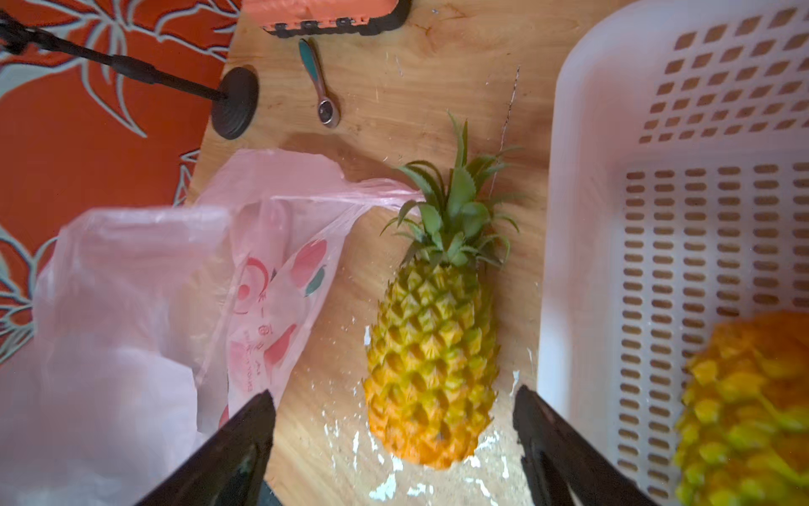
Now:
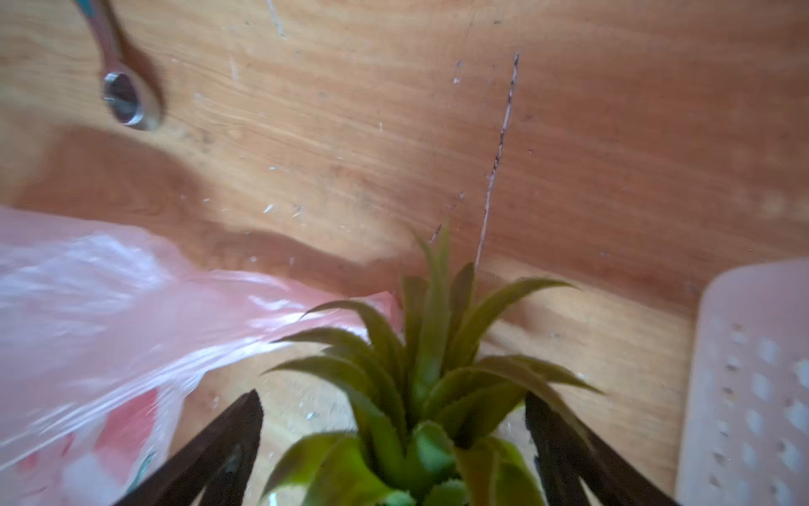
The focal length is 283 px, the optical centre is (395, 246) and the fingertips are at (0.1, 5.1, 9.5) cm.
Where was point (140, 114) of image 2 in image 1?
[332, 118]
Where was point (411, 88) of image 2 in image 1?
[464, 90]
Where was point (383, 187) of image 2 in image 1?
[446, 140]
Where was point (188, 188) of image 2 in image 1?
[346, 153]
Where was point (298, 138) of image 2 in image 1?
[405, 122]
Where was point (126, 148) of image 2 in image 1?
[319, 138]
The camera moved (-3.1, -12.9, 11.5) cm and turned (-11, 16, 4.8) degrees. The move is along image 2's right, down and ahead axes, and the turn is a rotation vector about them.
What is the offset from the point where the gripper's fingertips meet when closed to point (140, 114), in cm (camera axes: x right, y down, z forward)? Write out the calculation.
In image 1: (332, 118)
Lens distortion: small, but non-square pixels can throw off triangulation
Depth by eye ≈ 17.9 cm
Right of the camera ≈ -16.2 cm
Down from the camera ≈ -7.8 cm
From the fingertips = (right, down, depth) − fingertips = (-16.2, -7.8, 17.9) − (0.1, 5.1, 9.5) = (-16.3, -12.9, 8.4) cm
Between the fingers? no
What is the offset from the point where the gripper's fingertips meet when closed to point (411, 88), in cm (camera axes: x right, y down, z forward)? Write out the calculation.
In image 1: (464, 90)
Lens distortion: small, but non-square pixels can throw off triangulation
Depth by eye ≈ 14.9 cm
Right of the camera ≈ 0.8 cm
Down from the camera ≈ -7.7 cm
From the fingertips = (right, down, depth) − fingertips = (0.8, -7.7, 14.9) − (0.1, 5.1, 9.5) = (0.7, -12.8, 5.4) cm
Between the fingers? no
